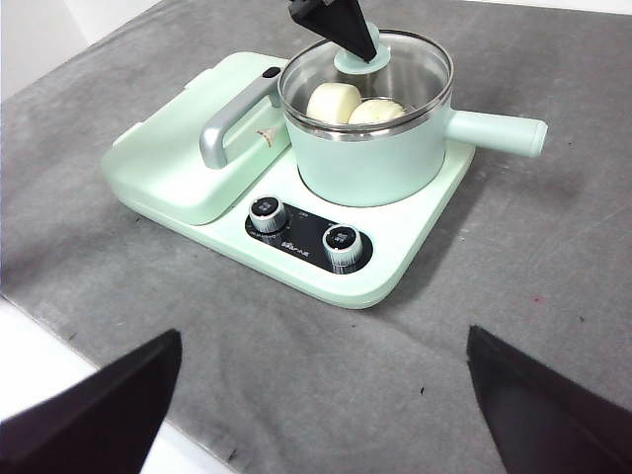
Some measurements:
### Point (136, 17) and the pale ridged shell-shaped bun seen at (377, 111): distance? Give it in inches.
31.6in

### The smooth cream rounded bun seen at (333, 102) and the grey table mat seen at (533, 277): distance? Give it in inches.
9.7in

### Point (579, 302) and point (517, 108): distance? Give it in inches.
11.1in

